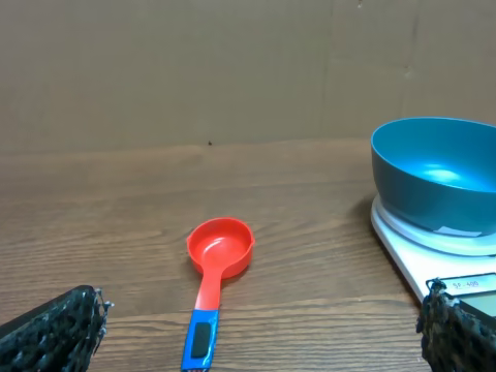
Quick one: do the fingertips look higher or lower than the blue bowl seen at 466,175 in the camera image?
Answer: Lower.
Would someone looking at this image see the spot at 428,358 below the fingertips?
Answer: Yes.
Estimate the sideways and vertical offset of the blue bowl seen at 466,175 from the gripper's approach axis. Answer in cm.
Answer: 23.7 centimetres right, 8.9 centimetres down.
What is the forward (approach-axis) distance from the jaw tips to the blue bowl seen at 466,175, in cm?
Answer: 28.9 centimetres.
